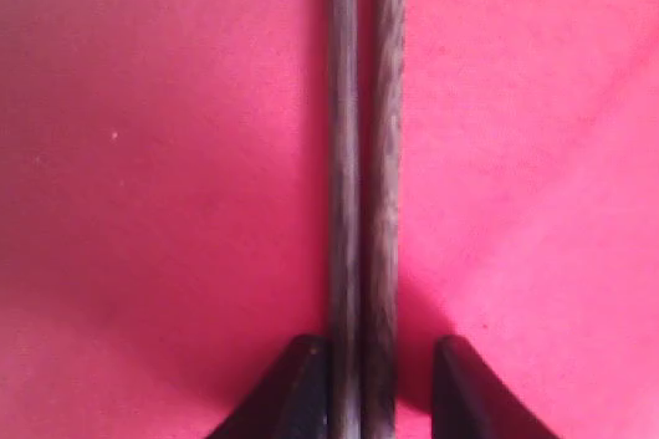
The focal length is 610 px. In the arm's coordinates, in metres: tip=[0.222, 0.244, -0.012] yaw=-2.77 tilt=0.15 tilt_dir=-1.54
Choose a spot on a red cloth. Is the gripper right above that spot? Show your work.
Red cloth: pixel (589, 200)
Where the gripper would land: (372, 374)
Error right in the image ≈ 0.039 m
Error up in the image ≈ 0.035 m
Image right, in the arm's axes = (cos(yaw), sin(yaw)) = (cos(-2.77), sin(-2.77)) = (-0.932, -0.363)
Image up, in the arm's axes = (-sin(yaw), cos(yaw)) = (0.363, -0.932)
Move = error right × image right + error up × image up = 0.039 × (-0.932, -0.363) + 0.035 × (0.363, -0.932) = (-0.024, -0.047) m
Target = tip + move = (0.222, 0.244) + (-0.024, -0.047) = (0.198, 0.197) m
Distance to move = √((-0.024)² + (-0.047)²) = 0.053 m
Lined up (within 0.02 m)? 0.053 ≥ 0.02, so no
